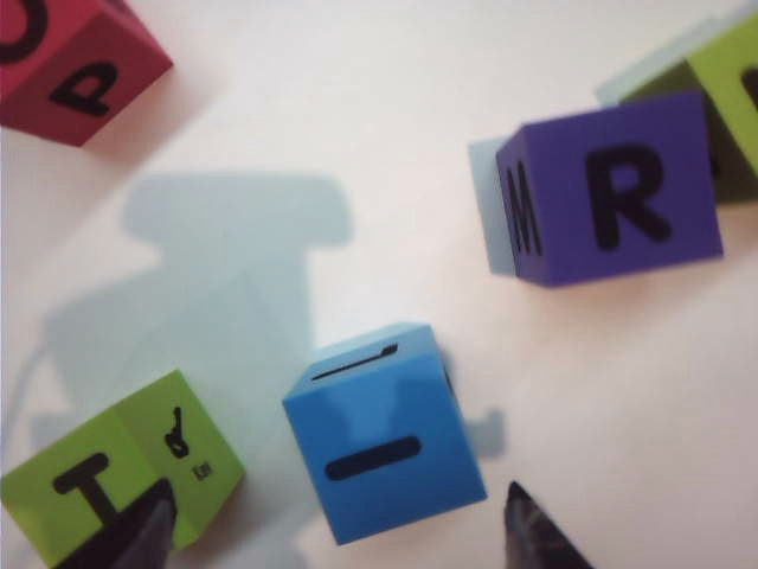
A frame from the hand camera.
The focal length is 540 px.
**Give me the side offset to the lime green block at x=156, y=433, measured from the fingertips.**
left: 2.8 inches

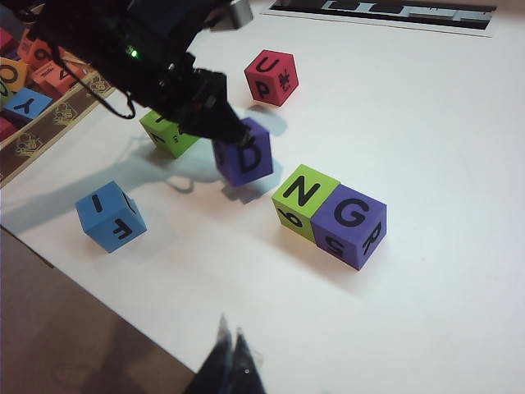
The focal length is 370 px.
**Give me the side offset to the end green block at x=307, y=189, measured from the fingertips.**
right: 1.7 inches

